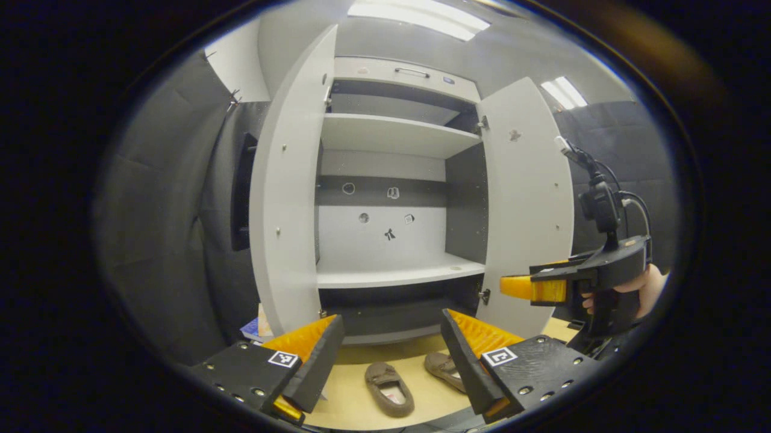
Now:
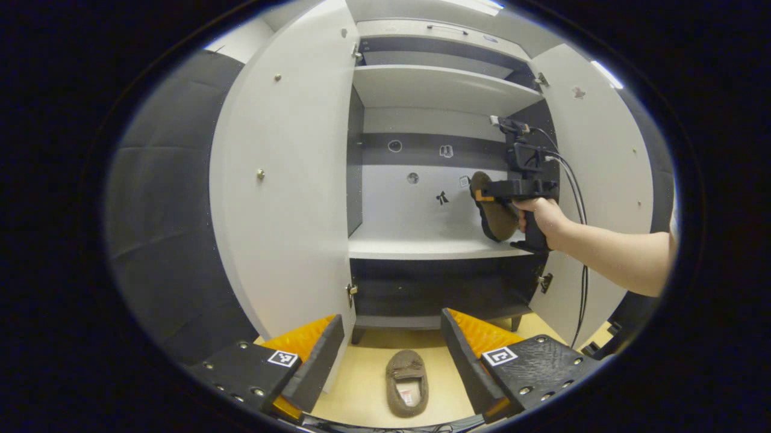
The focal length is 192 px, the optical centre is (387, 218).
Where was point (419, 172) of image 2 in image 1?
[369, 212]
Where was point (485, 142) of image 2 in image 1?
[428, 183]
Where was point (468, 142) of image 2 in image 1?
[413, 183]
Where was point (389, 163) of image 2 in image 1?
[343, 205]
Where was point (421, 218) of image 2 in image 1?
[372, 252]
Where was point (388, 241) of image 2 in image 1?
[348, 274]
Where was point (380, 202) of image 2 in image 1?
[336, 239]
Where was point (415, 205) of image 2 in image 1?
[366, 241]
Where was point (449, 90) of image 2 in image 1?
[400, 138]
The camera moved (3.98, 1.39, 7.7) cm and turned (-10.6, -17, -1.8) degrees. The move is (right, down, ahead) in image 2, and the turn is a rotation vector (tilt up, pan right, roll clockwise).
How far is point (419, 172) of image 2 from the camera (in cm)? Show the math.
Same point in image 1: (369, 212)
Lens distortion: too large to triangulate
Depth by eye ≈ 58.1 cm
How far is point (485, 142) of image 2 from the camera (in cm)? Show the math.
Same point in image 1: (428, 183)
Lens distortion: too large to triangulate
Depth by eye ≈ 55.2 cm
